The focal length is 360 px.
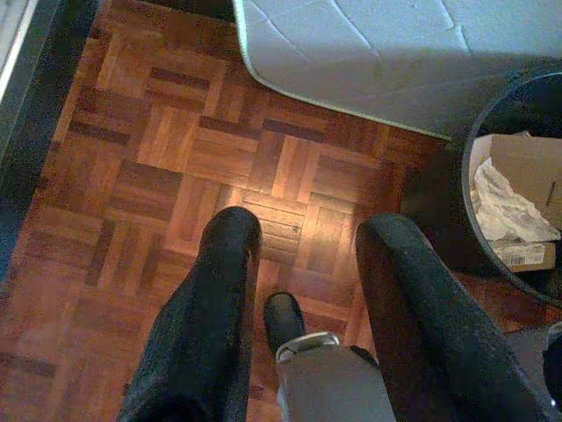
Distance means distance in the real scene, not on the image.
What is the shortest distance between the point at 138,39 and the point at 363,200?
0.527 meters

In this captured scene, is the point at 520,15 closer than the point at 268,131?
Yes

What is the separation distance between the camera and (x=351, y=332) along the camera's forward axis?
2.091 feet

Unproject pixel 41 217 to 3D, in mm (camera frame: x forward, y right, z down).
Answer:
(634, -426, 14)

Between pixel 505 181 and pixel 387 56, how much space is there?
0.242 m

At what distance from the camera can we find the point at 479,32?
387mm

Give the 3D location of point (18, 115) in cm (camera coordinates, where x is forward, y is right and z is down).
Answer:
(57.9, -42.6, -15.3)

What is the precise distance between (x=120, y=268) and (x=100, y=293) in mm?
53

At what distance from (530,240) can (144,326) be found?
2.030ft

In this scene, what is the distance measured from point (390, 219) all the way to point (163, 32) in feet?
2.390

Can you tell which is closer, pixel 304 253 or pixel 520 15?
pixel 520 15

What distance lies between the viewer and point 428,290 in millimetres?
65

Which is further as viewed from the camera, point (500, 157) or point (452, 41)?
point (500, 157)

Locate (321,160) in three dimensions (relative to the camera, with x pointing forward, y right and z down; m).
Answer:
(0.667, 0.075, -0.092)

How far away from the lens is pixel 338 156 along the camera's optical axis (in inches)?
26.34

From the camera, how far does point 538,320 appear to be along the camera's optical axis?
65.1 centimetres

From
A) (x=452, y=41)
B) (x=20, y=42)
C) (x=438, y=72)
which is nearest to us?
(x=452, y=41)

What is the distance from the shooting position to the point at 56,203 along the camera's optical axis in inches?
25.12

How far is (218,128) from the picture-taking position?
2.182 feet

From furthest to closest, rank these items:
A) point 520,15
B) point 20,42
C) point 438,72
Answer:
point 20,42 → point 438,72 → point 520,15

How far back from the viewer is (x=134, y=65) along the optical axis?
0.676 m

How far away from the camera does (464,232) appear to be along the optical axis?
44.1cm

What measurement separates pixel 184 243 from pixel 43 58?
38.8cm
